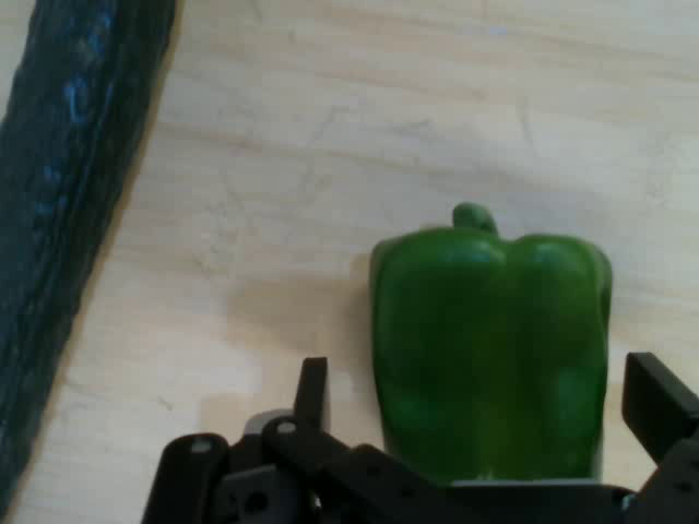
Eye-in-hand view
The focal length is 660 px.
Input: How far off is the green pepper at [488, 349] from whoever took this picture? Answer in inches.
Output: Depth: 6.5 in.
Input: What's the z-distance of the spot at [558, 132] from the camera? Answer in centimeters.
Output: Somewhere near 22.3 cm.
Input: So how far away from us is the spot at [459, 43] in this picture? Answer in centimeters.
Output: I'd estimate 22.5 cm.
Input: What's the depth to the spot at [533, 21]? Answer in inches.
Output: The spot at [533, 21] sits about 8.9 in away.
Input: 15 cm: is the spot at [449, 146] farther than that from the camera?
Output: yes
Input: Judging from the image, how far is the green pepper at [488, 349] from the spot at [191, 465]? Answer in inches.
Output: Close to 3.2 in.
